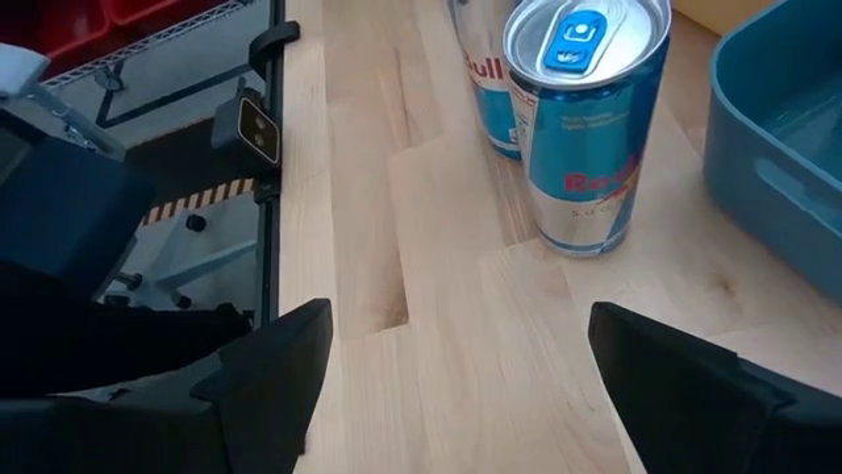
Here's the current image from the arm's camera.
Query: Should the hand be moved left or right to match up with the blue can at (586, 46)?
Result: right
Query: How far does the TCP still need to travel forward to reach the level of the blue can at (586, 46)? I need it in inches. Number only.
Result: 2.1
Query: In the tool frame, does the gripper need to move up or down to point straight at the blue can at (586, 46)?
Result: up
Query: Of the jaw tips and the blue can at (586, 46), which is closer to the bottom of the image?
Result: the jaw tips
